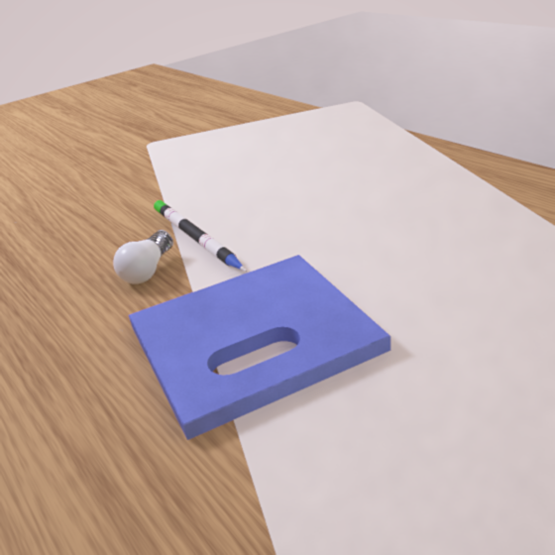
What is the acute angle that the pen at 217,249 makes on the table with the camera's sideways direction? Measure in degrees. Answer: 56
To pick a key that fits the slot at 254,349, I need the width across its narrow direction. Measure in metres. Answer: 0.019
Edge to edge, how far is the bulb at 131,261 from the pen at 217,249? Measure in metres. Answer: 0.017
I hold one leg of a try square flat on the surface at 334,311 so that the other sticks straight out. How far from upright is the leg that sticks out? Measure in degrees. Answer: 0
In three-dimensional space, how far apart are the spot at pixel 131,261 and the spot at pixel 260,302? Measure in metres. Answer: 0.084
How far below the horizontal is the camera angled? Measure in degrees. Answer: 33
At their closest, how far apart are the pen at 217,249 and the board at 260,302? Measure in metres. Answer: 0.009
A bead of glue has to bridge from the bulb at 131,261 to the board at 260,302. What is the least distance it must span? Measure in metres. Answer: 0.033
